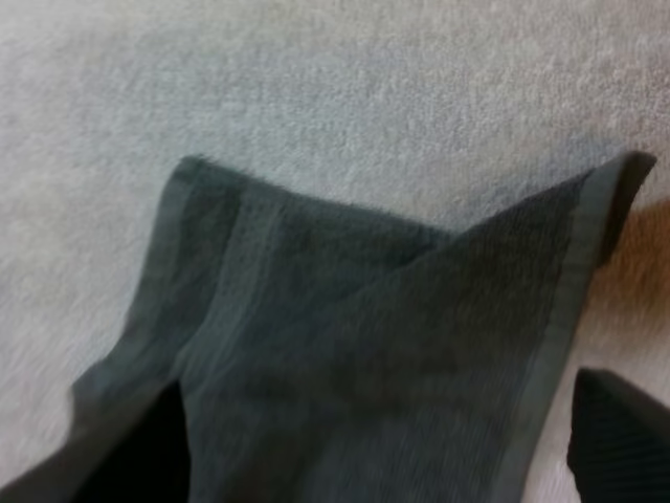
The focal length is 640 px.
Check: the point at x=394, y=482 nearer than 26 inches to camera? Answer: Yes.
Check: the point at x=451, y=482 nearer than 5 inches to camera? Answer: No.
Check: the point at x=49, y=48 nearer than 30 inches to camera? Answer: Yes.
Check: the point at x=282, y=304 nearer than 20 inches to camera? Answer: Yes.
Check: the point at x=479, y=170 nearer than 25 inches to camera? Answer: Yes.
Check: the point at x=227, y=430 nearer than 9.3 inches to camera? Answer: No.
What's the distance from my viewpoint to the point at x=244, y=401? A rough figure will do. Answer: That's 12 inches.
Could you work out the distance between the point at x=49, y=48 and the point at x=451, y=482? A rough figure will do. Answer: Best guess: 14 inches.
